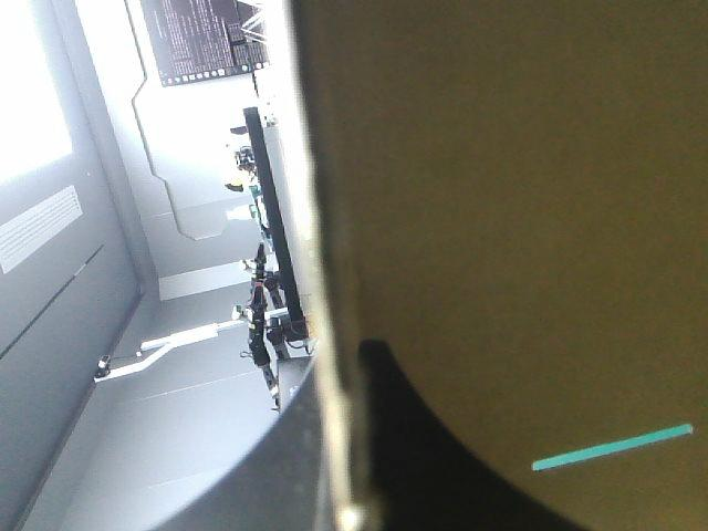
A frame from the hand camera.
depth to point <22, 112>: 10.2 feet.
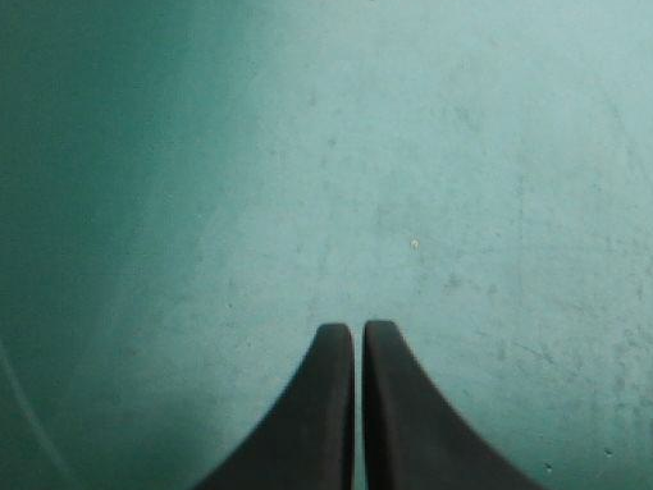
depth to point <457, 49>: 1.0 feet.
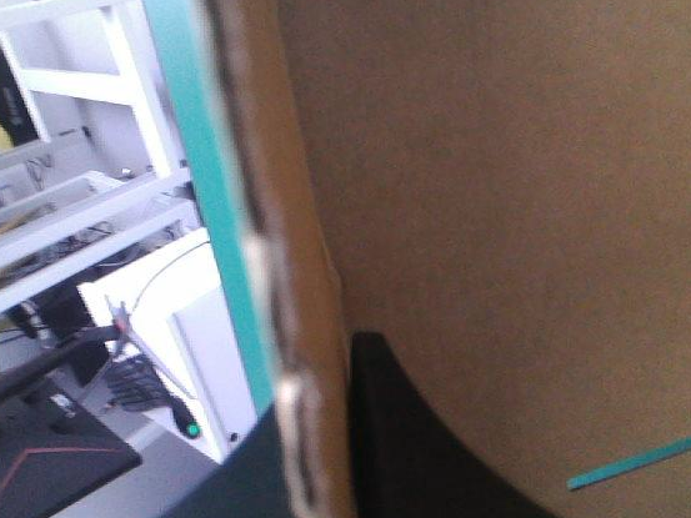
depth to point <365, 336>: 0.4 feet.
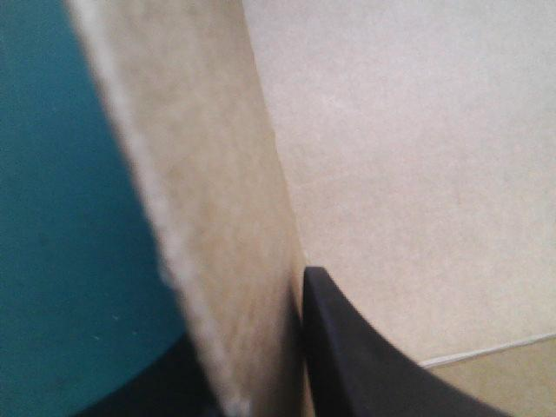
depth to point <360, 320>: 0.3 feet.
